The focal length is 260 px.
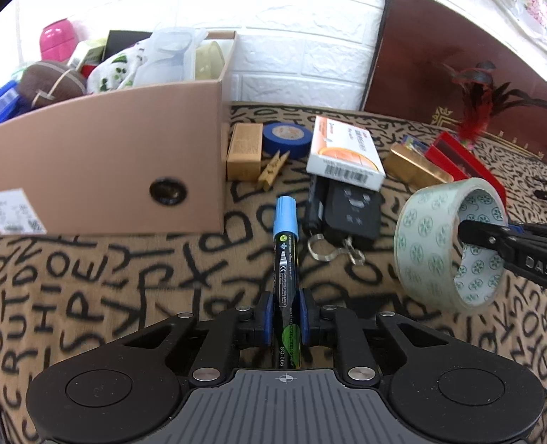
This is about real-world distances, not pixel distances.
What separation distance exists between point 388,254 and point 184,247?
16.3 centimetres

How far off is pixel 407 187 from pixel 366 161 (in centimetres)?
9.4

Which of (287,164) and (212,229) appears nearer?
(212,229)

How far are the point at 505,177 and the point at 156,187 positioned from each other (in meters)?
0.54

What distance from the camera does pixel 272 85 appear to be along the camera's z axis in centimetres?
39.8

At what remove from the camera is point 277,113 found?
1.179ft

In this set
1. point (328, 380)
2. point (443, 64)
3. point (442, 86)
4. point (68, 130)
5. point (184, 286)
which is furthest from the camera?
point (442, 86)

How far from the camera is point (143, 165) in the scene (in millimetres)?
147

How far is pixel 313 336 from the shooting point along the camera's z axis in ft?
0.31

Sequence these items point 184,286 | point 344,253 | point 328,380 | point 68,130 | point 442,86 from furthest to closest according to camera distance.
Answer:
point 442,86, point 344,253, point 184,286, point 68,130, point 328,380

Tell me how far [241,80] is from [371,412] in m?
0.44

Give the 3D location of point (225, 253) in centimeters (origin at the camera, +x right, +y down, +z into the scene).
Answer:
(-3.5, 2.3, 19.0)

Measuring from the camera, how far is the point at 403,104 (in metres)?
0.41

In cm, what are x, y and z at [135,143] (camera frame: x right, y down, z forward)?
(-8.1, -4.6, 13.5)

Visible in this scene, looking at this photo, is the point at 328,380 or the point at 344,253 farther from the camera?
the point at 344,253

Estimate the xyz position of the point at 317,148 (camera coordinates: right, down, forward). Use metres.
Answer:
(0.036, -0.062, 0.215)

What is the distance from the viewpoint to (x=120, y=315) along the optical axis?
0.485 feet

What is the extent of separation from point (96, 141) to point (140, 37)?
0.21m

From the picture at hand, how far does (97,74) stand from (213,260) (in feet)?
0.57

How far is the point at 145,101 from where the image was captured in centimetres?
11.7

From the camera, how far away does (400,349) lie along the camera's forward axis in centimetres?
6.6

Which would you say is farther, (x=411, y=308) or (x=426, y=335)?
(x=411, y=308)

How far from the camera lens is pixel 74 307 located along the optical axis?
0.14 m
